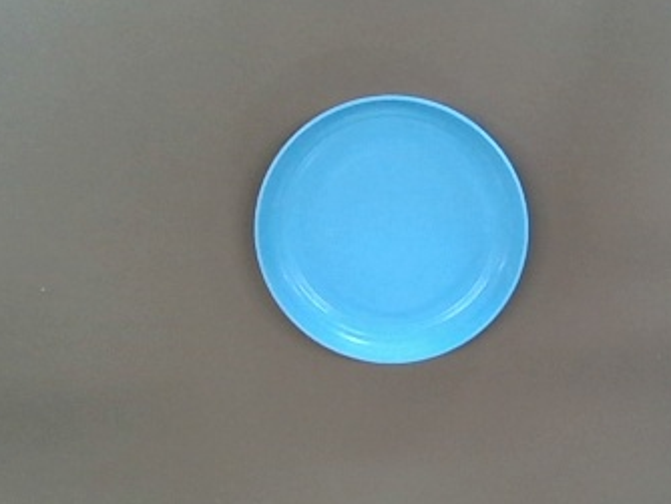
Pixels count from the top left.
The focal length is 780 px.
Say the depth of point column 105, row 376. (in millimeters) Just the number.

634

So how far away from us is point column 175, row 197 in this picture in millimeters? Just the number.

598

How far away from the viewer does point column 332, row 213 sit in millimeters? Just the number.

586

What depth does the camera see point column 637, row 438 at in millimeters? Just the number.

614

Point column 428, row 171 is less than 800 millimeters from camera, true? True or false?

True

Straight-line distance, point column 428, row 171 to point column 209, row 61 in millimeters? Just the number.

176

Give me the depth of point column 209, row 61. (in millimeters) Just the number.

573

